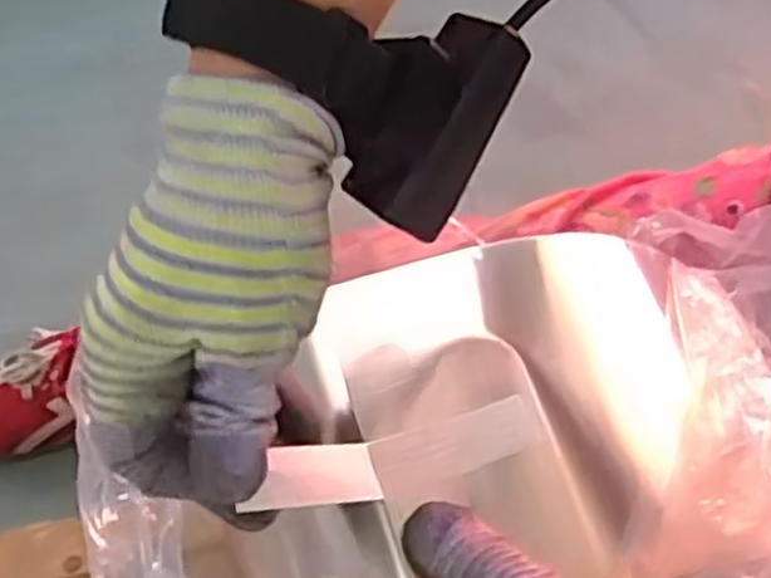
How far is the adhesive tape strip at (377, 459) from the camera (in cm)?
29.2
